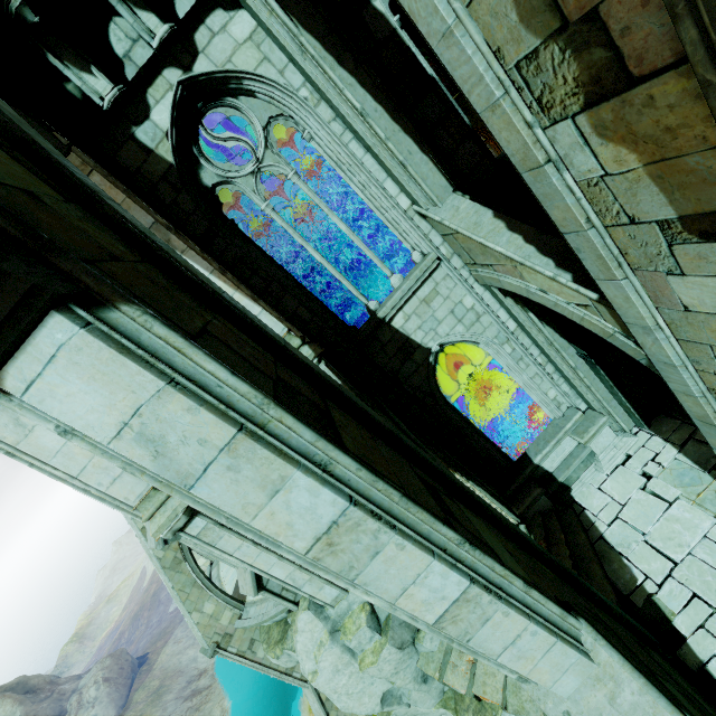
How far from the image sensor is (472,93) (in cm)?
380

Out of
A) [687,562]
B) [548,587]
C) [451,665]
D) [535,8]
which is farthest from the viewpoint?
[451,665]

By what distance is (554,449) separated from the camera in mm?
9875

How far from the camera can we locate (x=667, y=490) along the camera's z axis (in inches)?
338

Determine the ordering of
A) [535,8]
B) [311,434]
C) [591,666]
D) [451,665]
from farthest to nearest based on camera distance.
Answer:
1. [451,665]
2. [591,666]
3. [535,8]
4. [311,434]

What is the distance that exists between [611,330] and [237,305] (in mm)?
5815

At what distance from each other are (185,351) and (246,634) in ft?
57.0

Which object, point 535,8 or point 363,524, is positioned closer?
point 363,524

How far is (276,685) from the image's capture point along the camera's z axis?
35.3 meters

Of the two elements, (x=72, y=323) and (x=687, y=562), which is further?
(x=687, y=562)

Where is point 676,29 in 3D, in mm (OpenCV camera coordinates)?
(1999, -2062, 2248)

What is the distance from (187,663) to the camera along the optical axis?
40375 mm

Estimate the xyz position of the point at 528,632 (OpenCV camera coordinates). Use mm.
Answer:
(1439, 2317, 3020)

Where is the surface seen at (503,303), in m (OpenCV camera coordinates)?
(3.38, -1.26, 8.30)

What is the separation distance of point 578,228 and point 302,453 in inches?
167

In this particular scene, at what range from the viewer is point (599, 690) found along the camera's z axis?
11.0 feet

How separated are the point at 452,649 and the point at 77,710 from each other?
50.0 meters

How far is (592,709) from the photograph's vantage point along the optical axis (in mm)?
3342

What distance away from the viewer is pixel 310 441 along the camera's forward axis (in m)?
2.28

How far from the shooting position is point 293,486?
6.99ft

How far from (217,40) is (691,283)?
25.4 ft

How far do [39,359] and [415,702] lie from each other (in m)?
12.1
